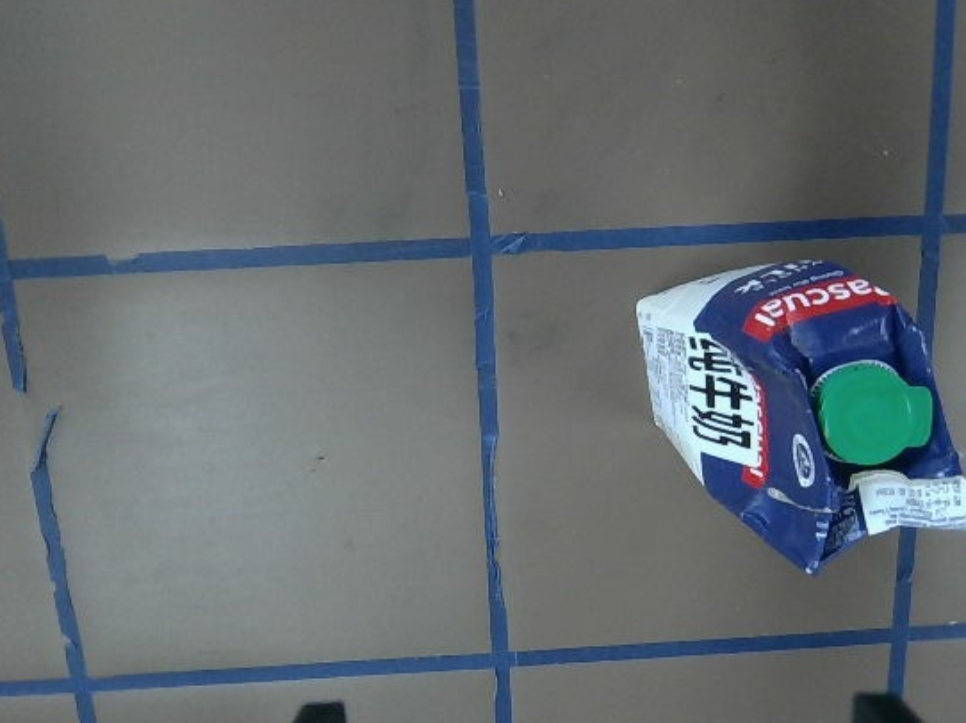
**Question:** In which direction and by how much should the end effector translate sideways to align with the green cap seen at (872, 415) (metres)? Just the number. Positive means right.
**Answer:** 0.093

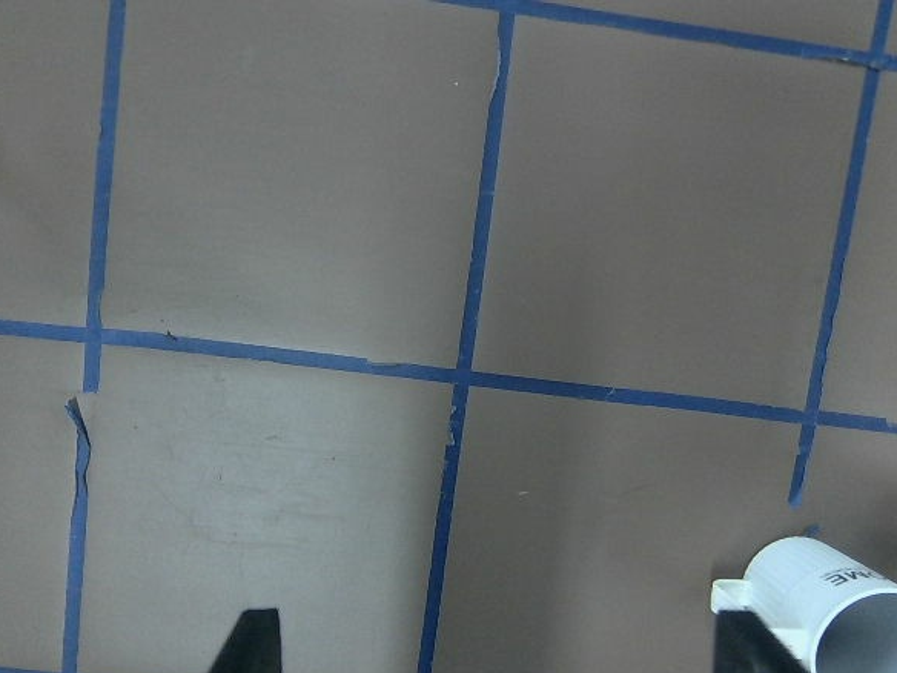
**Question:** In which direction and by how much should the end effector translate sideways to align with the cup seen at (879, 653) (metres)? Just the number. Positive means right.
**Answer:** 0.264

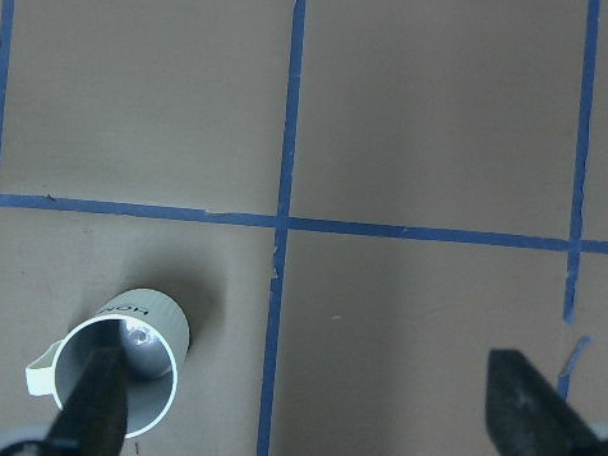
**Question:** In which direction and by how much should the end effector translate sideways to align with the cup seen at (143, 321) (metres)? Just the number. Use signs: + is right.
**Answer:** -0.089

